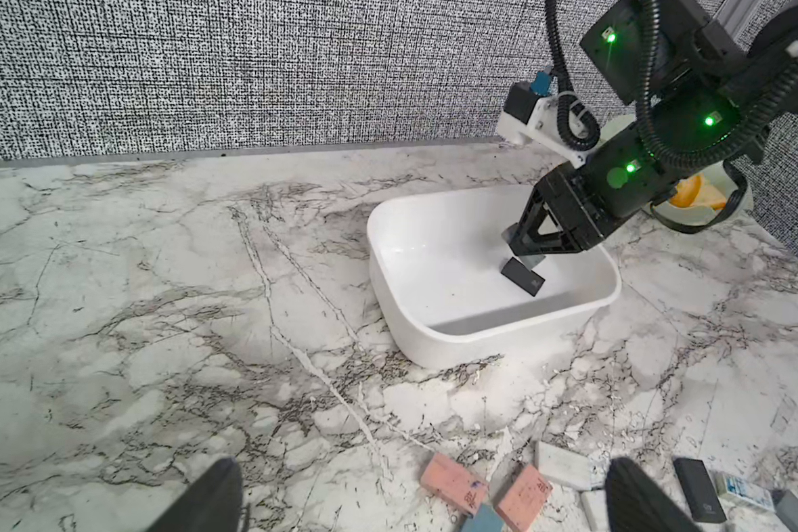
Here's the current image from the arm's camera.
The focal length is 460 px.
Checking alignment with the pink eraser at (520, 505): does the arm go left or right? right
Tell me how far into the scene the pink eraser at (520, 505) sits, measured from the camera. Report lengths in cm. 33.3 cm
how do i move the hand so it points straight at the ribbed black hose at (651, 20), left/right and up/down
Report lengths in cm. right 14.7 cm, then up 6.4 cm
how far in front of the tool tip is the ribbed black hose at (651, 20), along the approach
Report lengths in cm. 24.4 cm
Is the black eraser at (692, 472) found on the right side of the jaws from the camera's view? yep
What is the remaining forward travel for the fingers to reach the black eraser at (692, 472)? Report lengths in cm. 19.0 cm
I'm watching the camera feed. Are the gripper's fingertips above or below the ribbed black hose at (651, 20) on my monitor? below
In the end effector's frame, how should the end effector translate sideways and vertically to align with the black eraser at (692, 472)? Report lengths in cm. right 23.2 cm, then down 26.2 cm
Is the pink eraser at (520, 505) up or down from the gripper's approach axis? down
